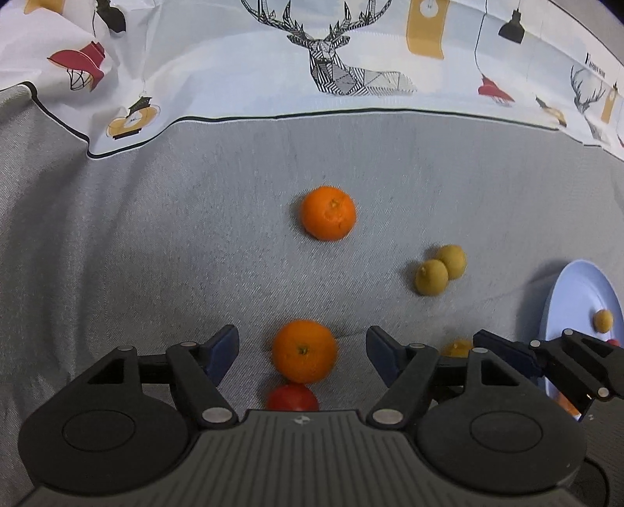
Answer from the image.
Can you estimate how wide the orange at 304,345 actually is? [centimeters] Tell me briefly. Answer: 4 cm wide.
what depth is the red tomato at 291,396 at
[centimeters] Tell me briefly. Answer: The camera is 15 cm from the red tomato at 291,396.
